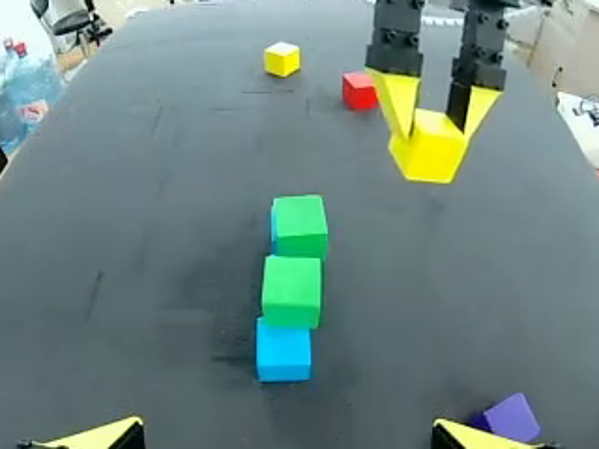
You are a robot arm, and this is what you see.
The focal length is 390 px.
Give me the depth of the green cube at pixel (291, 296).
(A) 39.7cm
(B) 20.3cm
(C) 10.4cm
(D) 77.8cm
B
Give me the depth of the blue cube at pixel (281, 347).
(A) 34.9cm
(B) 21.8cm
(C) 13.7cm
B
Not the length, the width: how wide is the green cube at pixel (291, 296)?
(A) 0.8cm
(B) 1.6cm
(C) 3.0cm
C
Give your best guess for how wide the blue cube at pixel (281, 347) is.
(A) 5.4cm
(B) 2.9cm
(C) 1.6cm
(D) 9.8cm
B
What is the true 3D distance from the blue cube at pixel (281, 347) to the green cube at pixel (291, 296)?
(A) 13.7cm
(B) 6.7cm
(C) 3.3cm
C
